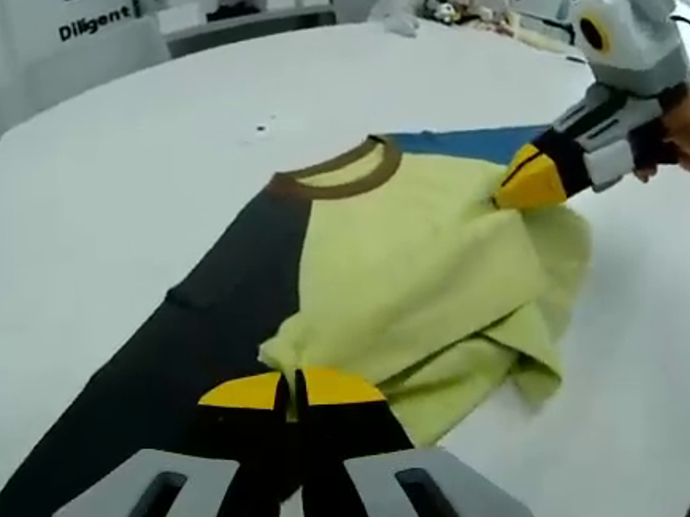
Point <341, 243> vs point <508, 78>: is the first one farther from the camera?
No
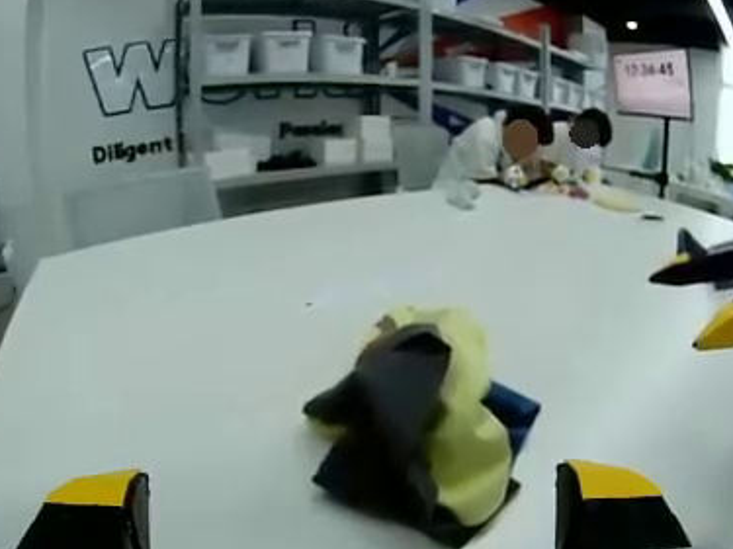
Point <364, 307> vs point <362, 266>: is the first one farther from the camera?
No
